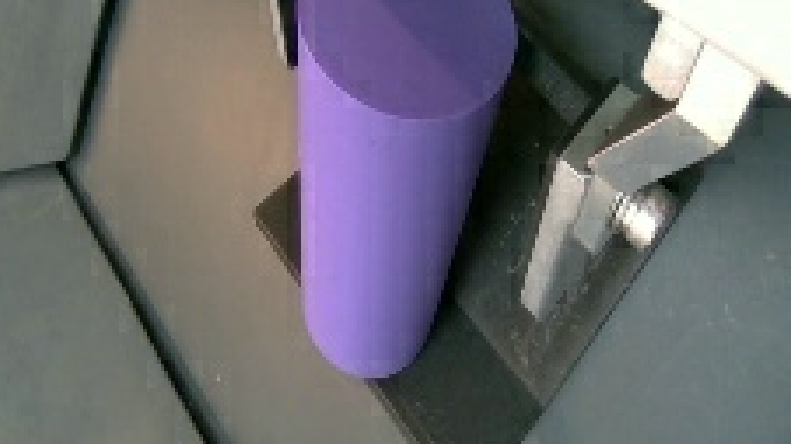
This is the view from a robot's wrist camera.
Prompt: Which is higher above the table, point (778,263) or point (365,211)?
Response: point (365,211)

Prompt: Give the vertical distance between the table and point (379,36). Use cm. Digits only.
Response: 9.3

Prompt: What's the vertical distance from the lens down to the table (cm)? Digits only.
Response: 19.2

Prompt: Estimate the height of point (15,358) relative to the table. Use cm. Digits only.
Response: 5.2

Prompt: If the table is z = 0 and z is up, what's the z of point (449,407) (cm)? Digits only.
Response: 2.5

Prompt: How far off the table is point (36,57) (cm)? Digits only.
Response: 2.6

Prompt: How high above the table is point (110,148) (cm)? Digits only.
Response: 0.0

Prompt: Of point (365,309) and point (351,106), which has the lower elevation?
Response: point (365,309)

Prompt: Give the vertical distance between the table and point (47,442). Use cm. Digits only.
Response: 5.5

